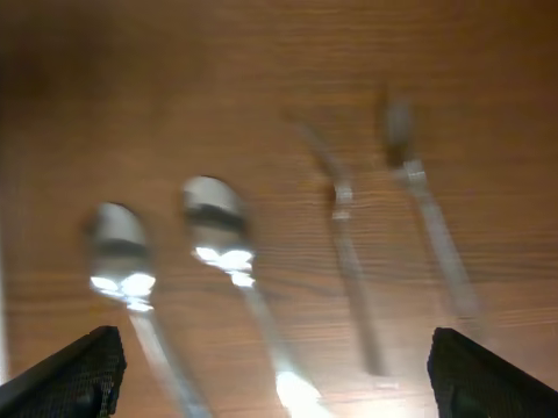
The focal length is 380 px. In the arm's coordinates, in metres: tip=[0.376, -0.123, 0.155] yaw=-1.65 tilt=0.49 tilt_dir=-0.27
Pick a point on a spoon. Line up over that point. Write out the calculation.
Spoon: pixel (121, 280)
Going straight down, the gripper lands at: (248, 269)
Error right in the picture ≈ -0.085 m
Error up in the picture ≈ -0.008 m
Picture right, in the arm's axes = (cos(yaw), sin(yaw)) = (cos(-1.65), sin(-1.65)) = (-0.079, -0.997)
Picture up, in the arm's axes = (-sin(yaw), cos(yaw)) = (0.997, -0.079)
Move = error right × picture right + error up × picture up = -0.085 × (-0.079, -0.997) + (-0.008) × (0.997, -0.079) = (-0.001, 0.085) m
New position = tip + move = (0.376, -0.123) + (-0.001, 0.085) = (0.375, -0.038) m
Length of the move = √((-0.001)² + 0.085²) = 0.085 m
Lined up already (within 0.02 m)? 0.085 ≥ 0.02, so no
